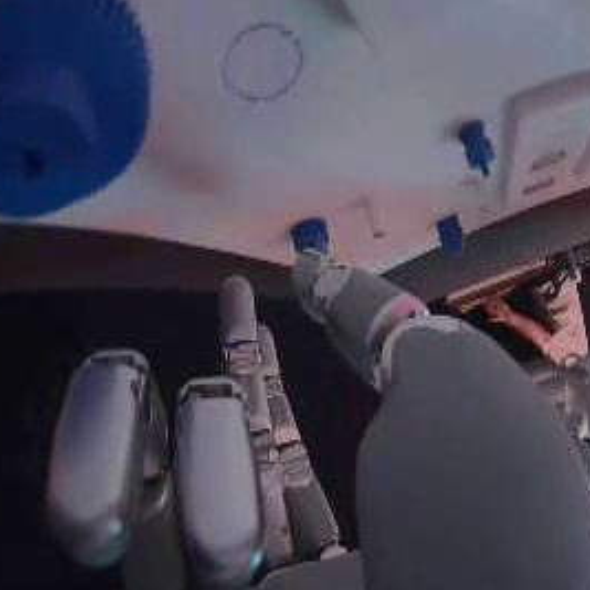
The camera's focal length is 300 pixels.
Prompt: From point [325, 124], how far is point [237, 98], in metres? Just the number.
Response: 0.038

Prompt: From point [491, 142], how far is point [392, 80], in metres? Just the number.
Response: 0.084

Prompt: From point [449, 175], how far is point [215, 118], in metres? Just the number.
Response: 0.141

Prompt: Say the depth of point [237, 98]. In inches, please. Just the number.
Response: 3.7

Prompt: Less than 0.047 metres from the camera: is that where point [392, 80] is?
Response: nope

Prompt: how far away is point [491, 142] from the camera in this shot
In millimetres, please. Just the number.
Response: 142

